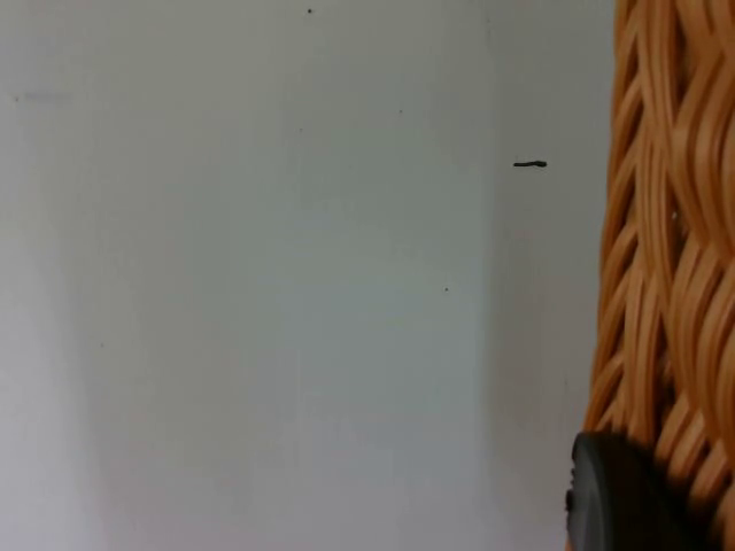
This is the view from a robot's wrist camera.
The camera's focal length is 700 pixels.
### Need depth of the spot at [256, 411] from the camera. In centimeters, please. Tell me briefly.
Somewhere near 24.9 cm.

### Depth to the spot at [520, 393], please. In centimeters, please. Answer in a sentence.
The spot at [520, 393] sits about 29.0 cm away.

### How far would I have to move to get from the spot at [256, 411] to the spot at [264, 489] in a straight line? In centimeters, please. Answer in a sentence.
I get 3.2 cm.

